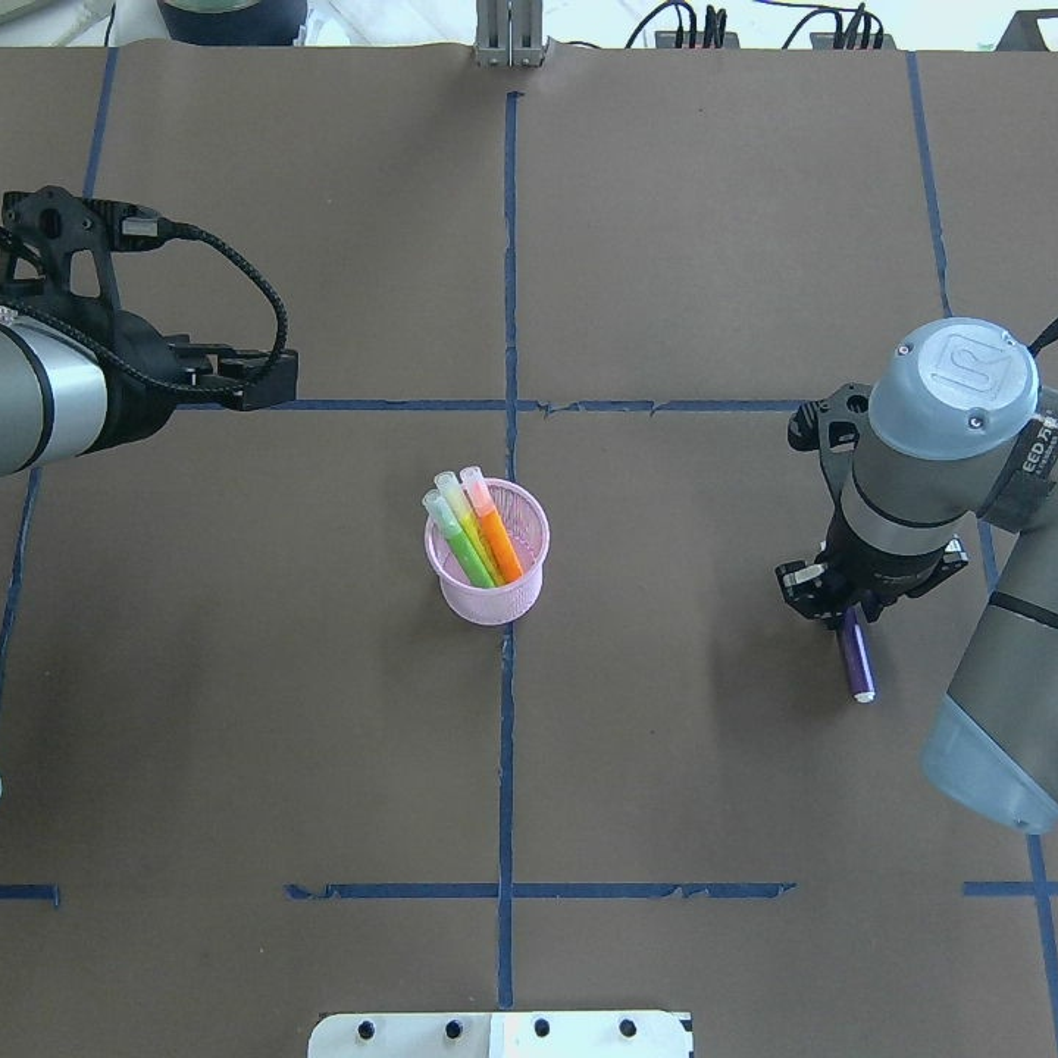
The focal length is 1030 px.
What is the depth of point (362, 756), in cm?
79.1
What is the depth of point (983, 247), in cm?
96.7
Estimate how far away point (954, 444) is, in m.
0.527
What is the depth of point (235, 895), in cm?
75.4
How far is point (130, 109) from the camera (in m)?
0.998
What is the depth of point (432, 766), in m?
0.788
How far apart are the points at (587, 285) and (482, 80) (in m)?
0.258
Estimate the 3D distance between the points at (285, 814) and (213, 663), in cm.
13.5
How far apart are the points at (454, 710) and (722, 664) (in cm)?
21.5
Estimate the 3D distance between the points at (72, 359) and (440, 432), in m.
0.414
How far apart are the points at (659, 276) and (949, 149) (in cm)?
32.6
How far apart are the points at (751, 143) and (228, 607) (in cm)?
65.7
